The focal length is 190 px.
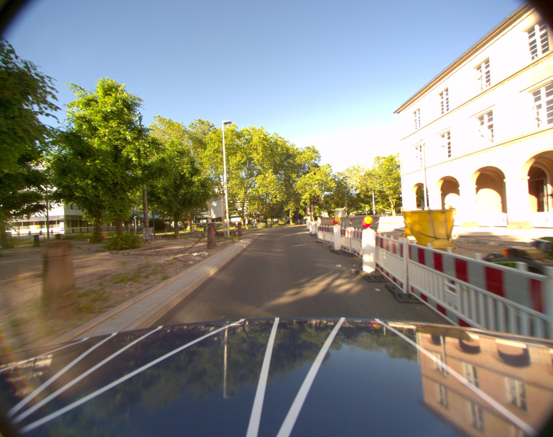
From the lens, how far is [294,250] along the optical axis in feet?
33.2

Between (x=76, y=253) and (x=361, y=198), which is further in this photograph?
(x=361, y=198)

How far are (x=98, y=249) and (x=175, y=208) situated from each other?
232 inches

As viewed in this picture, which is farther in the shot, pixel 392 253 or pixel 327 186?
pixel 327 186

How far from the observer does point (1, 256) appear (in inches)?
441

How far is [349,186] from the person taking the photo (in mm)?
38285

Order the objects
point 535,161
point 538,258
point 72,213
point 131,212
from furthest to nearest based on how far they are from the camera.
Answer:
point 72,213, point 535,161, point 131,212, point 538,258

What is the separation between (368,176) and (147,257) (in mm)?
39495

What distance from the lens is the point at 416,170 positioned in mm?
21091

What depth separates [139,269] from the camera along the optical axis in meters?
6.40

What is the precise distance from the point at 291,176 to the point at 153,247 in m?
27.8

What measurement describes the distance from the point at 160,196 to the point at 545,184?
2980 cm

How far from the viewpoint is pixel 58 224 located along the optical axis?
116ft

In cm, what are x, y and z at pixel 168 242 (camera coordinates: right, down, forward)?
(-938, 187, 1674)

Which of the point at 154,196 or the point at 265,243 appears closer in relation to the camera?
the point at 265,243

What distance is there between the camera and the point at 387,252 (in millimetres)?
4389

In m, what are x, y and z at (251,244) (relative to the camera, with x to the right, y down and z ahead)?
(-1.79, 1.64, 13.39)

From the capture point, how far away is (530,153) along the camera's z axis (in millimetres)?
11964

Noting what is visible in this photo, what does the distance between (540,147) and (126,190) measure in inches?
983

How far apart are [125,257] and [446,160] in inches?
976

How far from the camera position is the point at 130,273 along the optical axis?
19.4 ft

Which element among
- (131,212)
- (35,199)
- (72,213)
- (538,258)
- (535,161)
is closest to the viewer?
(538,258)

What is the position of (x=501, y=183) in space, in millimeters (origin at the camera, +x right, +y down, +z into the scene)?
(18572, -3061, 16094)
